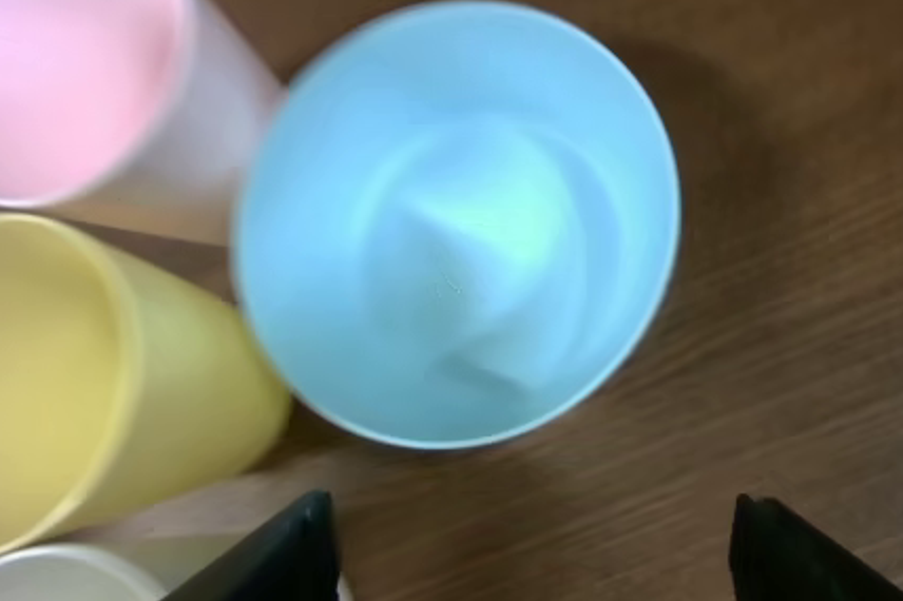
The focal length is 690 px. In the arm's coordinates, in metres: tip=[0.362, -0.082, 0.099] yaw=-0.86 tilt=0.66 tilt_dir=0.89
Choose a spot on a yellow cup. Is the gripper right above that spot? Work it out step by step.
Yellow cup: pixel (87, 395)
Where the gripper would land: (605, 473)
Error right in the picture: about -0.150 m
Error up in the picture: about 0.021 m
Picture right, in the arm's axes = (cos(yaw), sin(yaw)) = (cos(-0.86), sin(-0.86)) = (0.652, -0.758)
Picture up, in the arm's axes = (-sin(yaw), cos(yaw)) = (0.758, 0.652)
Move = error right * picture right + error up * picture up = -0.150 * (0.652, -0.758) + 0.021 * (0.758, 0.652) = (-0.082, 0.127) m
New position = tip + move = (0.362, -0.082) + (-0.082, 0.127) = (0.280, 0.045) m
Length of the move = sqrt((-0.082)^2 + 0.127^2) = 0.151 m
Lined up (within 0.02 m)? 0.151 >= 0.02, so no
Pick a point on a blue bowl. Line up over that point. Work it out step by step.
Blue bowl: pixel (458, 226)
Where the gripper would land: (605, 473)
Error right in the picture: about -0.047 m
Error up in the picture: about 0.077 m
Picture right, in the arm's axes = (cos(yaw), sin(yaw)) = (cos(-0.86), sin(-0.86)) = (0.652, -0.758)
Picture up, in the arm's axes = (-sin(yaw), cos(yaw)) = (0.758, 0.652)
Move = error right * picture right + error up * picture up = -0.047 * (0.652, -0.758) + 0.077 * (0.758, 0.652) = (0.028, 0.086) m
New position = tip + move = (0.362, -0.082) + (0.028, 0.086) = (0.390, 0.004) m
Length of the move = sqrt(0.028^2 + 0.086^2) = 0.090 m
Lined up before moving (within 0.02 m)? 0.090 >= 0.02, so no
